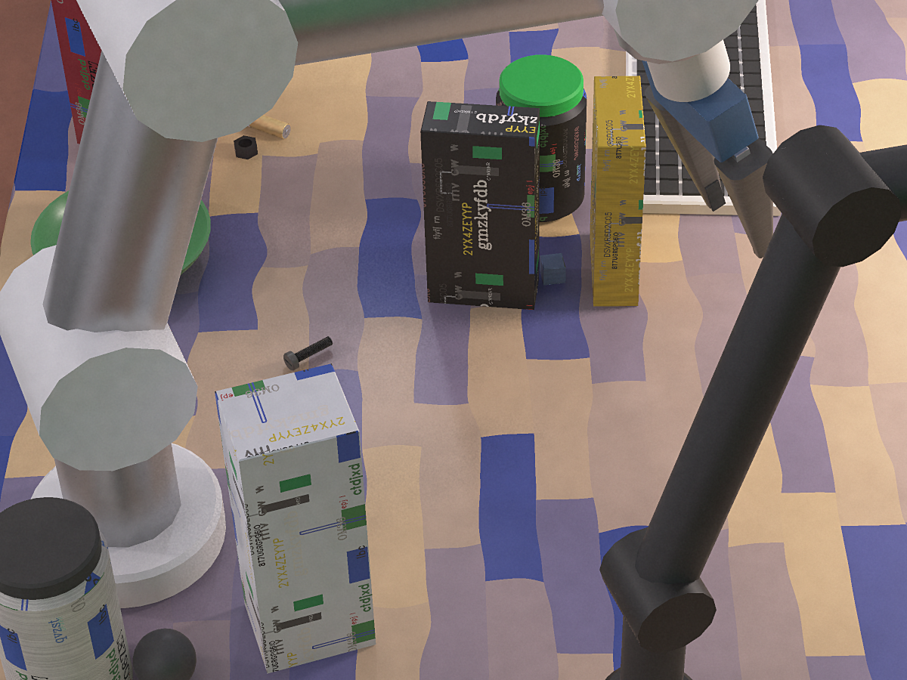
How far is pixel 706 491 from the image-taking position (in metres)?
1.253

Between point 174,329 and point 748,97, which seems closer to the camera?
point 174,329

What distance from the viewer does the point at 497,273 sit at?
1.706 meters

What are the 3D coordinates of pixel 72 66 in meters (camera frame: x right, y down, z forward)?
(-0.326, -0.233, 1.836)

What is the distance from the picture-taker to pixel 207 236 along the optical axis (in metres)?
1.756

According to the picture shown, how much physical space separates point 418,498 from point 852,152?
1.794 ft

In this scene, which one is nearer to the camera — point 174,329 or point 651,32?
point 651,32

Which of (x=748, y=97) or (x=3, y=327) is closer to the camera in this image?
(x=3, y=327)

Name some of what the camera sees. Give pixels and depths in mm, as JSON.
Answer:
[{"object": "ball", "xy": [164, 656], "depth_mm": 1434}, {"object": "bolt", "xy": [305, 353], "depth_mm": 1685}]

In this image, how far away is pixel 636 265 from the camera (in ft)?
5.575

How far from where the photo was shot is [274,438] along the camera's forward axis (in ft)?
4.385

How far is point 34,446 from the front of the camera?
1.632 m

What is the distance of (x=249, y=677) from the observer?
1.469 metres

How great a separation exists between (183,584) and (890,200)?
62.3 centimetres

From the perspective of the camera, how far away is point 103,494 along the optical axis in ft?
4.833

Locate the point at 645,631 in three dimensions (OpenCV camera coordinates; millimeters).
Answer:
(116, 176, 1302)

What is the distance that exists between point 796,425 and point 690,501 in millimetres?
390

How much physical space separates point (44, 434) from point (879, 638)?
1.912 feet
